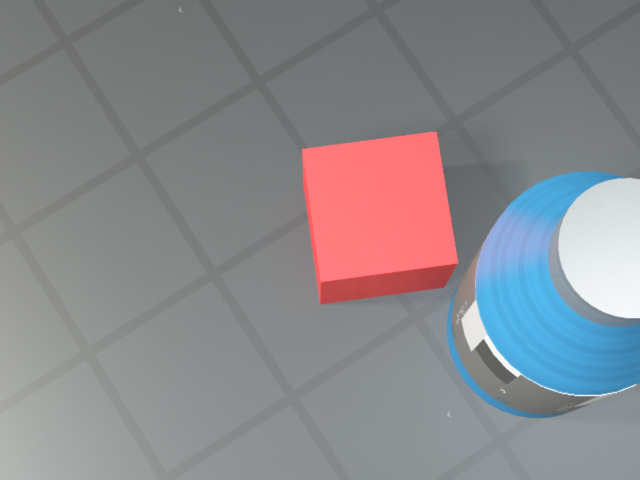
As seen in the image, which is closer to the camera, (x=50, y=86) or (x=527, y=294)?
(x=527, y=294)

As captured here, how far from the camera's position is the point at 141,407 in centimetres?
38.1

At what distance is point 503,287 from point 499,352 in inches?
0.88

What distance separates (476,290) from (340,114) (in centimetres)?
10.5

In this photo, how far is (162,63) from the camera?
403 mm

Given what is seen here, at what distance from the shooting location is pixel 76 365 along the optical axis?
0.383m

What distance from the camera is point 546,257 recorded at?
284mm

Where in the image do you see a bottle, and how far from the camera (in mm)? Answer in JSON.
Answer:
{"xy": [553, 298], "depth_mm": 284}

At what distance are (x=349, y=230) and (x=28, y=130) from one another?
11.3 cm

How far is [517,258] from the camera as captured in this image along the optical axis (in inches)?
11.56

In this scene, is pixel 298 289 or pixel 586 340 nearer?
pixel 586 340

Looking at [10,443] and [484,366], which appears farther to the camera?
[10,443]

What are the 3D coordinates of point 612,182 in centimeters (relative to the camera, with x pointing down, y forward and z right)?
(-1.2, 27.2, 6.2)

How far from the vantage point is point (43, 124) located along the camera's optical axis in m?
0.399

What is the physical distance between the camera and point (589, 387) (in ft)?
0.977

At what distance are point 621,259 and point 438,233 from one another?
0.297ft

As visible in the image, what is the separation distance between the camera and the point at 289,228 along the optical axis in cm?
39.2

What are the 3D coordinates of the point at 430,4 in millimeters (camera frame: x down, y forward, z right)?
(-75, 408, 35)
